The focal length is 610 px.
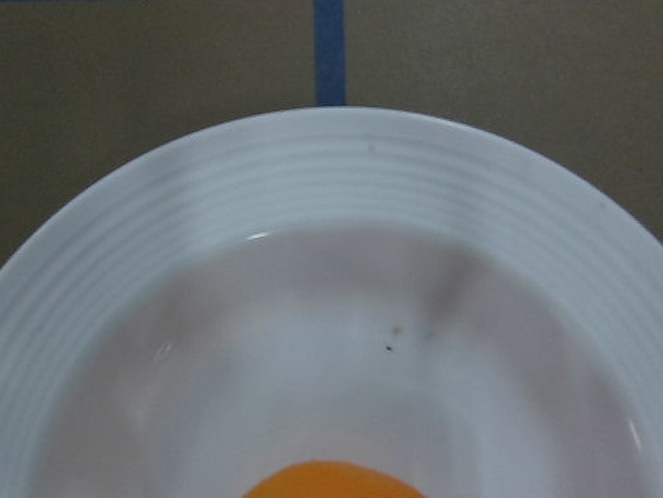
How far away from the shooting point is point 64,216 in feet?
0.510

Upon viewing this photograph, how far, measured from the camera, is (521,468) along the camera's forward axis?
0.174 metres

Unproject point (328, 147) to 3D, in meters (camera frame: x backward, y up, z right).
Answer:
(-0.163, 0.027, -0.001)

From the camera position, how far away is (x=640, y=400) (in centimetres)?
16.0

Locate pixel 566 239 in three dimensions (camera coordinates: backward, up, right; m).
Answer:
(-0.162, 0.002, 0.062)

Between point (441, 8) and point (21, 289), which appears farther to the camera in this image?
point (441, 8)

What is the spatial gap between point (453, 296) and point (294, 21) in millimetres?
106

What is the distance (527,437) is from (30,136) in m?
0.180

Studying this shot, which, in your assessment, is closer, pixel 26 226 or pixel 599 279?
pixel 599 279

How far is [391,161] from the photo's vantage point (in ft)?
0.536

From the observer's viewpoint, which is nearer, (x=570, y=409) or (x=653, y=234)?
(x=570, y=409)

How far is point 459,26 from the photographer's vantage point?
207 millimetres

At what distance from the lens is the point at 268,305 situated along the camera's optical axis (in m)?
0.169

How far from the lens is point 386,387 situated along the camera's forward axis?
0.178 metres

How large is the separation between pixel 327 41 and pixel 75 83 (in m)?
0.085

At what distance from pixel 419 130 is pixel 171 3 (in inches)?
3.96

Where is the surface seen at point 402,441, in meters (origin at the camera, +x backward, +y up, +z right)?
(-0.176, -0.056, 0.021)

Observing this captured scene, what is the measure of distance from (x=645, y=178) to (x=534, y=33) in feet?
0.197

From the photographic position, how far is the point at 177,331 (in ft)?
0.545

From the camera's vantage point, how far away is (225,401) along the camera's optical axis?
17.3 centimetres

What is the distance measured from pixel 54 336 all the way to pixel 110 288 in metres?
0.019
